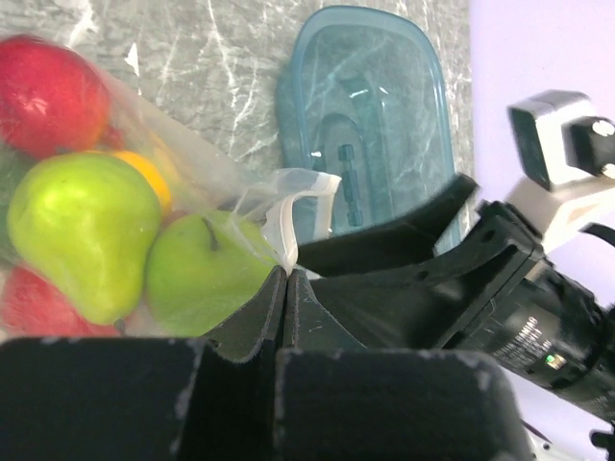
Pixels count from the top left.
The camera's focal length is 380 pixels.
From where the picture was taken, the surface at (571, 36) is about 0.60m away.
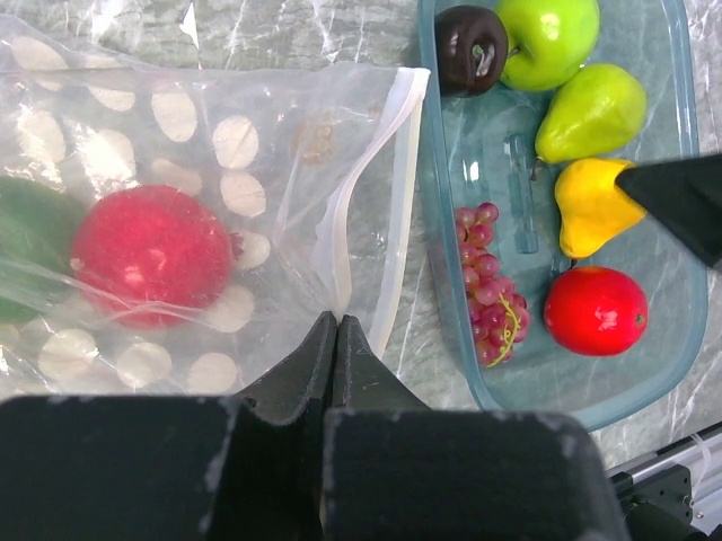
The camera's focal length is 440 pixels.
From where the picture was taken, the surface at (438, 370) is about 0.37m away.
